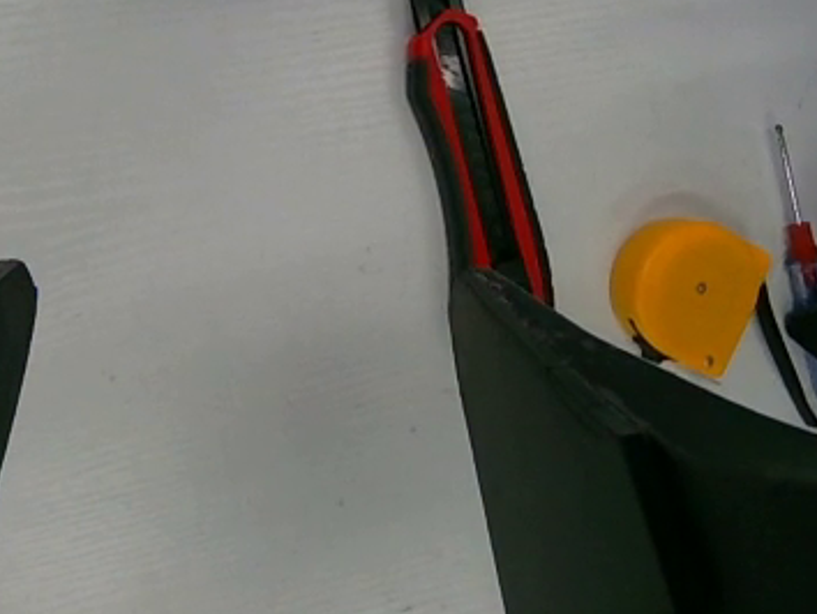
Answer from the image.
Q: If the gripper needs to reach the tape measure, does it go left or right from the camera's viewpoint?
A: right
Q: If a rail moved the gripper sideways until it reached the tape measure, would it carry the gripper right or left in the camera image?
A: right
